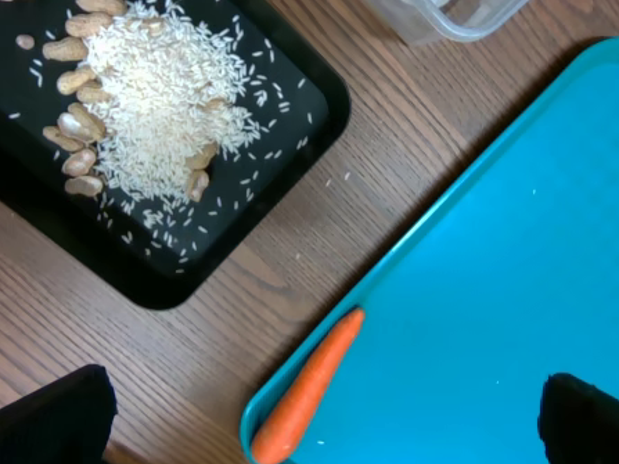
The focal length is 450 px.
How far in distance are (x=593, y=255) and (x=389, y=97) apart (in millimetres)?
197

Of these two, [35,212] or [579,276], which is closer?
[35,212]

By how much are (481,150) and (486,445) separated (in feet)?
0.80

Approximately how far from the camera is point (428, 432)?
0.36 m

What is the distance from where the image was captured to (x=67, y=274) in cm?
32.0

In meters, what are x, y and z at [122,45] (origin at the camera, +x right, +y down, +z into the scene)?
(-0.114, -0.114, 0.277)

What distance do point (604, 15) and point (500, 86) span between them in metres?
0.08

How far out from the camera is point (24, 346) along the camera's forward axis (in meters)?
0.33

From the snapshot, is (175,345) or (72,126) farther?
(175,345)

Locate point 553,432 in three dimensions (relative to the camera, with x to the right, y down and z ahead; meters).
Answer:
(0.050, 0.041, 0.089)

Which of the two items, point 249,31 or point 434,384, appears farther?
point 434,384

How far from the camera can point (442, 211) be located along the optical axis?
315mm

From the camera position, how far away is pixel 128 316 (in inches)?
12.96

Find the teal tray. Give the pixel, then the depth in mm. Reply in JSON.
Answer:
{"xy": [576, 230], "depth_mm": 325}

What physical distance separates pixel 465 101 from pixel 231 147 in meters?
0.16

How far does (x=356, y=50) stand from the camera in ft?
0.95

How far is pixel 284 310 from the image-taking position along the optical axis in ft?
1.09

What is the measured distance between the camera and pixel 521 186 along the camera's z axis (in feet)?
1.03
